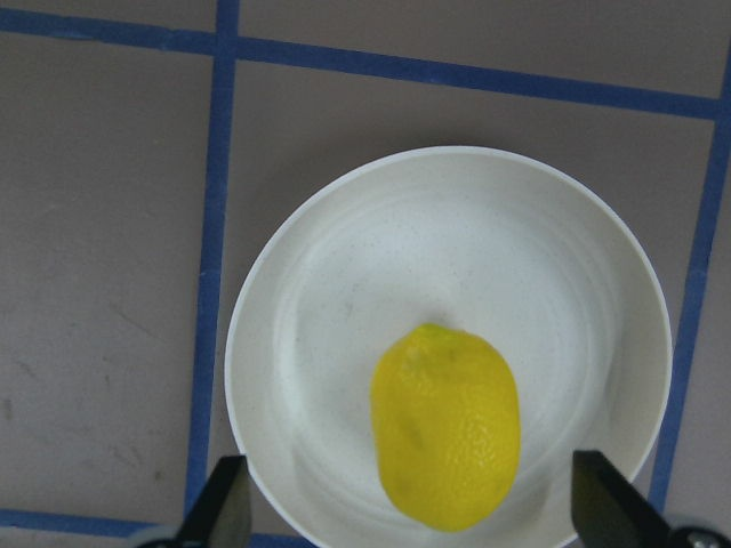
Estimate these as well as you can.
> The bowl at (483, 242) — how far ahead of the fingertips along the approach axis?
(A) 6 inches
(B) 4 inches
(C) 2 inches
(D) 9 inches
B
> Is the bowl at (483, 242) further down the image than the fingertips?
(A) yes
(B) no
B
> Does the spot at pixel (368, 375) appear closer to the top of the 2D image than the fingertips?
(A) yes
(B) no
A
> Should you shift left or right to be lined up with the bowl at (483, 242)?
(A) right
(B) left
A
